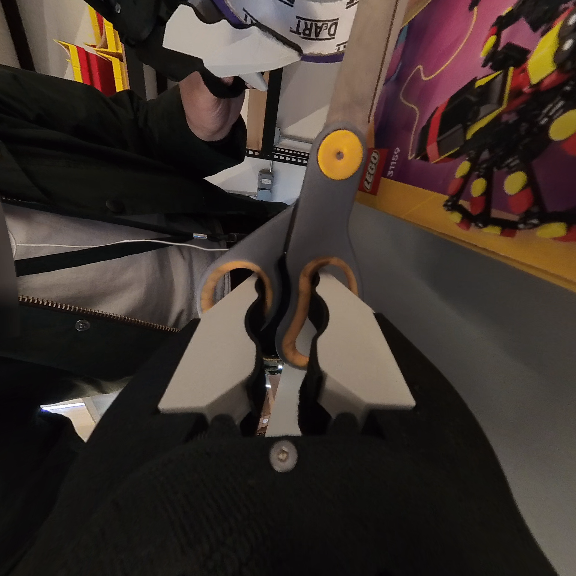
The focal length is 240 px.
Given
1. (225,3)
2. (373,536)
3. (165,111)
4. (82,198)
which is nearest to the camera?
(373,536)

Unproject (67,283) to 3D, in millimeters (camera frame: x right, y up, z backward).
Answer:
(-265, 6, -291)

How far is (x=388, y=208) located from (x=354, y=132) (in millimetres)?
36

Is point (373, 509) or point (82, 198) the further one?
point (82, 198)

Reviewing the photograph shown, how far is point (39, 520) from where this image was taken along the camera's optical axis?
0.823ft

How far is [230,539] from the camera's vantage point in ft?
0.131

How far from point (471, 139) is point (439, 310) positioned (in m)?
0.089

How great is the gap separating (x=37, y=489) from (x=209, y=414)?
366mm

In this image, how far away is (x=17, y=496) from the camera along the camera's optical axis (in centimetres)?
24.5

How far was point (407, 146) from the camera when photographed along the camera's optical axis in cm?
9.7

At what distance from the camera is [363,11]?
0.258 ft

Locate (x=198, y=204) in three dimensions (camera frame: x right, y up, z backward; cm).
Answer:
(-13.9, 12.9, -37.3)

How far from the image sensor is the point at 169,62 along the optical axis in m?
0.171

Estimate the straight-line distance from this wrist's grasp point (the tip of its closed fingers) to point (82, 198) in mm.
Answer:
289

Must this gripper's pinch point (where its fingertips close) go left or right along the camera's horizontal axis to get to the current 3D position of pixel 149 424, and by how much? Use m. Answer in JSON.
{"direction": "left", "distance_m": 0.033}

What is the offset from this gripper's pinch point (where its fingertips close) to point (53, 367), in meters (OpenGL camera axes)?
(-0.279, -0.108, -0.137)

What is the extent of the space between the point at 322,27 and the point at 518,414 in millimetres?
227

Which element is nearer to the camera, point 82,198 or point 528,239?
point 528,239

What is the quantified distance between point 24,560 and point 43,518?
358 millimetres

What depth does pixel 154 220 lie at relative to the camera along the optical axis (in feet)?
1.151

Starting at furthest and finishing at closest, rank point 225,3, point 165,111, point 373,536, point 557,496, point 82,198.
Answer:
point 165,111
point 82,198
point 225,3
point 557,496
point 373,536

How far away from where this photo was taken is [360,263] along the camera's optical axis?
0.680 ft

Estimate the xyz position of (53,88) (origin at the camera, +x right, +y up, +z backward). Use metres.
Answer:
(-0.295, 0.251, -0.304)

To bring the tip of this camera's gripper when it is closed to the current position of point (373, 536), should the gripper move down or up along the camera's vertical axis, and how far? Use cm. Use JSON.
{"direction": "down", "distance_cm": 5.5}

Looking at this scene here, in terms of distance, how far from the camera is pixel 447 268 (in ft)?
0.427

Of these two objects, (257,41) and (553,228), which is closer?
(553,228)

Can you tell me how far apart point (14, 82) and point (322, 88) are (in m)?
1.701
